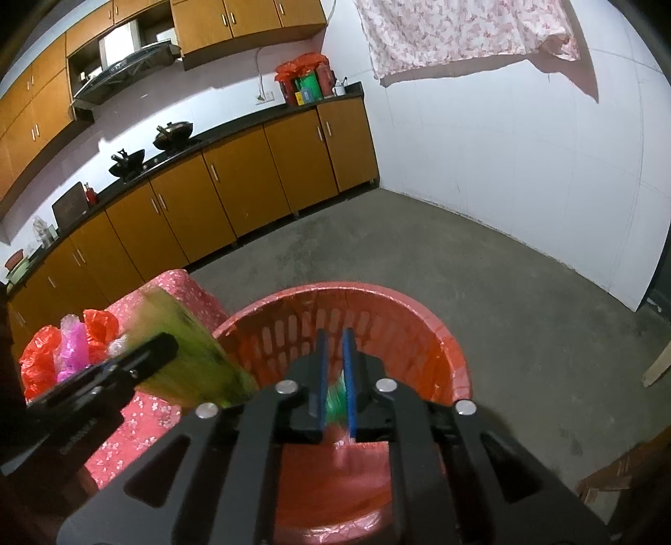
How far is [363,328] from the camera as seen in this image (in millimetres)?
302

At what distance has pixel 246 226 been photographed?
1632 mm

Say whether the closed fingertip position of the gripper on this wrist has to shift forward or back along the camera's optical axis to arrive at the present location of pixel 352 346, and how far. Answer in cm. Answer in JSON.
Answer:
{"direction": "back", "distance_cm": 2.4}

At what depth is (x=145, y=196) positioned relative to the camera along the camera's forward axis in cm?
121.7

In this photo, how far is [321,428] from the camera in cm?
6.5

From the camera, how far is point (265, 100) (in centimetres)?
171.5

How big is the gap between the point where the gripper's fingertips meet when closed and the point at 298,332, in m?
0.208

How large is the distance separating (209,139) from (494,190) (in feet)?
5.221

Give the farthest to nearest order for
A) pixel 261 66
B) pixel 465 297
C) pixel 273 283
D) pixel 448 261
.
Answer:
pixel 261 66 → pixel 273 283 → pixel 448 261 → pixel 465 297

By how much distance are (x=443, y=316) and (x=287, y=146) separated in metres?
1.355

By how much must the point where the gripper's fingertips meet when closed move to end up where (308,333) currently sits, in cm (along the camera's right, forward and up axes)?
(-3.6, 20.0, -4.1)

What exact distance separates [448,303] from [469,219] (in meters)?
0.663

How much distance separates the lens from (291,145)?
1501 millimetres

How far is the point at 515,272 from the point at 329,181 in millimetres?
1331

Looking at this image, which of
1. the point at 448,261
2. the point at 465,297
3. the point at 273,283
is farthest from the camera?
the point at 273,283

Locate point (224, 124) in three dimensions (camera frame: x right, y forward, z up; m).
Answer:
(-0.884, 1.668, 1.185)

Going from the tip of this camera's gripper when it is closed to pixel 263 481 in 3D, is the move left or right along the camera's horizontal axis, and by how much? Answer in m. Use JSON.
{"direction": "left", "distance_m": 0.017}

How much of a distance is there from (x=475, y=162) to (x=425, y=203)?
1.758 ft

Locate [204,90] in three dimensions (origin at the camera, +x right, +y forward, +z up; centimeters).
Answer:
(-102.9, 145.7, 144.7)

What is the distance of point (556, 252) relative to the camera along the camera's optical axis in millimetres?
823

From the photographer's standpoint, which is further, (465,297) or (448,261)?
(448,261)

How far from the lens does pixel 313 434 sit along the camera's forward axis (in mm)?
64

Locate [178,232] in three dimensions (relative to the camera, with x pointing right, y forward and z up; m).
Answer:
(-1.009, 1.423, 0.264)

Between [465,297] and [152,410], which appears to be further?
[465,297]

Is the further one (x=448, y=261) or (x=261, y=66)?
(x=261, y=66)

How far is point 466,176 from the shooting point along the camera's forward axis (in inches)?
44.94

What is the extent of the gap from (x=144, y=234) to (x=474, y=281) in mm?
1834
